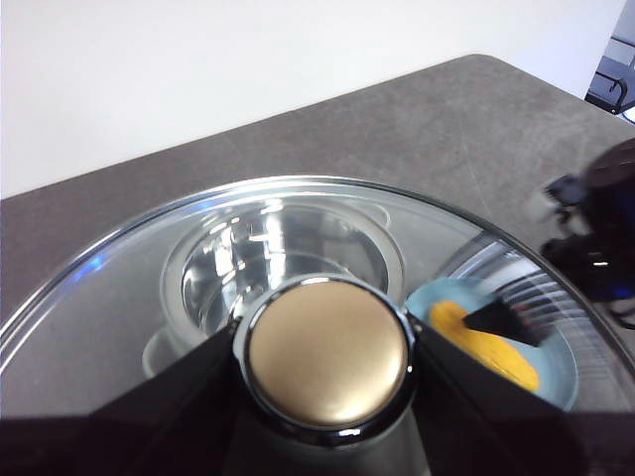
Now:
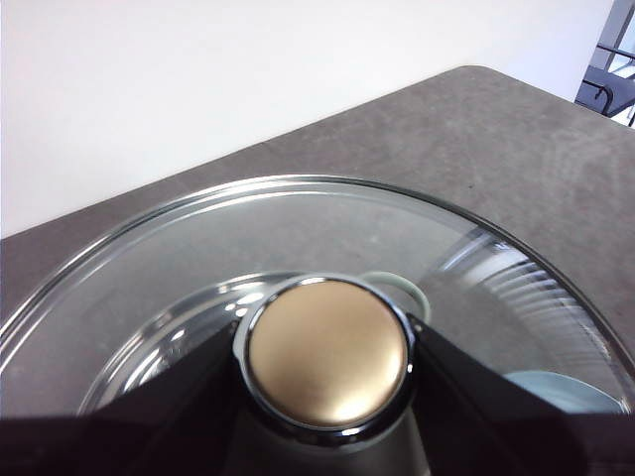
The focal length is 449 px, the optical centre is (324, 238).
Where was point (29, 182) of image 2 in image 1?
[115, 129]
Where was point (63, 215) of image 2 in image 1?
[137, 157]
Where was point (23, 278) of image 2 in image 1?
[110, 198]
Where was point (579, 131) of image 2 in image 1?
[561, 113]
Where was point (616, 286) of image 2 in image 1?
[557, 230]
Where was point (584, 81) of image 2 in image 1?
[598, 73]
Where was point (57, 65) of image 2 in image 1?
[142, 41]
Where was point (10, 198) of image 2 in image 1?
[101, 140]
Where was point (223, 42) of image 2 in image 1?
[265, 27]
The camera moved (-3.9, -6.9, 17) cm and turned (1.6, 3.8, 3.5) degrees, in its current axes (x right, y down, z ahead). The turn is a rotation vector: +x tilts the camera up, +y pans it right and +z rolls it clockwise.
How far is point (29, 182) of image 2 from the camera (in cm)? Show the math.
Match in image 1: (115, 129)
Lens distortion: small
With the camera's turn undone = (115, 129) rotated by (-1.6, -3.8, -3.5) degrees = (73, 153)
Parallax in x = 73 - 29 = 44 px
Pixels from centre = 73 - 324 = -251 px
Depth = (focal length · move right - pixels from centre · move ahead) / parallax = (449 · (-3.9) - (-251) · 17) / 44 = (-1751.1 - (-4267)) / 44 = 2515.9 / 44 = 57.2 cm
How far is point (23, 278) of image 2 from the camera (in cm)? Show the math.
Match in image 1: (110, 198)
Lens distortion: small
With the camera's turn undone = (110, 198) rotated by (-1.6, -3.8, -3.5) degrees = (71, 224)
Parallax in y = 224 - 278 = -54 px
Pixels from centre = 224 - 238 = -14 px
Depth = (focal length · move down - pixels from centre · move ahead) / parallax = (449 · (-6.9) - (-14) · 17) / (-54) = (-3098.1 - (-238)) / (-54) = -2860.1 / (-54) = 53.0 cm
